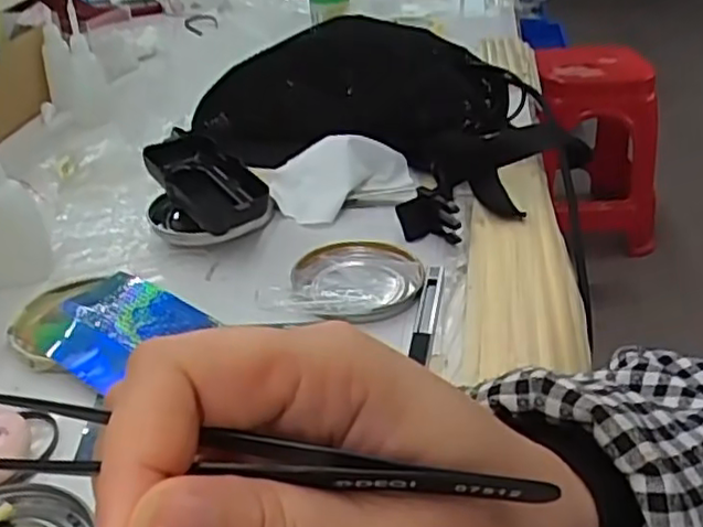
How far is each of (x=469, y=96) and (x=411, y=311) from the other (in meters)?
0.26

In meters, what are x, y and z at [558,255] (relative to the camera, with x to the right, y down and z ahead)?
(0.134, -0.005, 0.468)

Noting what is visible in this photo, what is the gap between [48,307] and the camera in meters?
0.42

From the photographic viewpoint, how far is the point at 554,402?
209mm

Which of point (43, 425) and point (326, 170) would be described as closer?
point (43, 425)

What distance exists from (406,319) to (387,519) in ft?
0.88

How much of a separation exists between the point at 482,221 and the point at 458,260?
48 mm

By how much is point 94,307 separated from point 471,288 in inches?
8.62

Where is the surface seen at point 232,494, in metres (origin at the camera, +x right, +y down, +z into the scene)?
(-0.022, 0.044, 0.136)

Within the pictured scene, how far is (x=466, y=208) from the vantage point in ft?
1.73

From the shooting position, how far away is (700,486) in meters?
0.20

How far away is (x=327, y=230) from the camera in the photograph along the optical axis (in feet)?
1.67

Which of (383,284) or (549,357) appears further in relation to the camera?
(383,284)

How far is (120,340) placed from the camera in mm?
389

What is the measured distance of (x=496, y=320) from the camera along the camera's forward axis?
0.39m

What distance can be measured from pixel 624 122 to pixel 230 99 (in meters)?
1.49

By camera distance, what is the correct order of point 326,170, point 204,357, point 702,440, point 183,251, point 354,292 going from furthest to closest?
point 326,170 → point 183,251 → point 354,292 → point 702,440 → point 204,357

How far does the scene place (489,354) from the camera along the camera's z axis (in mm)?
373

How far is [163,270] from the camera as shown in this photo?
0.47 meters

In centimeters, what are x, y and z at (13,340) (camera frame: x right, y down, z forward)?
(-18.5, 4.2, 39.7)

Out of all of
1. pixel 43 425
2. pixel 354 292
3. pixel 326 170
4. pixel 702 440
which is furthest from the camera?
pixel 326 170

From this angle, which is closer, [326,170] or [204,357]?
[204,357]

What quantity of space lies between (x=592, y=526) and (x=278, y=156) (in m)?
0.47
